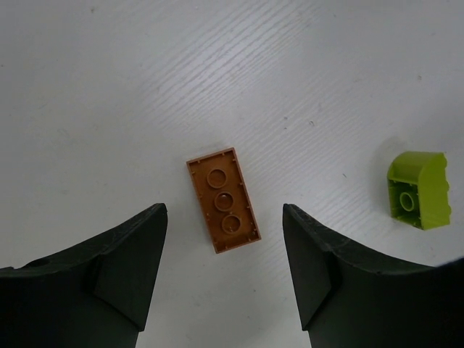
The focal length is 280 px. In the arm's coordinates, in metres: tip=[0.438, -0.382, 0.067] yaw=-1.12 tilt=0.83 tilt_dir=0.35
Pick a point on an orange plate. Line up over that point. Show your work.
Orange plate: pixel (214, 173)
Where the gripper would land: (219, 199)
Gap right in the picture: about -0.003 m
Gap up in the picture: about 0.017 m
Picture right, in the arm's axes = (cos(yaw), sin(yaw)) = (cos(-1.12), sin(-1.12)) = (0.436, -0.900)
Picture up, in the arm's axes = (-sin(yaw), cos(yaw)) = (0.900, 0.436)
Move = gap right * picture right + gap up * picture up = -0.003 * (0.436, -0.900) + 0.017 * (0.900, 0.436) = (0.014, 0.010) m
New position = tip + move = (0.438, -0.382) + (0.014, 0.010) = (0.452, -0.372) m
Length of the move = sqrt(0.014^2 + 0.010^2) = 0.017 m
Lined up before the move (within 0.02 m)? 0.017 < 0.02, so yes
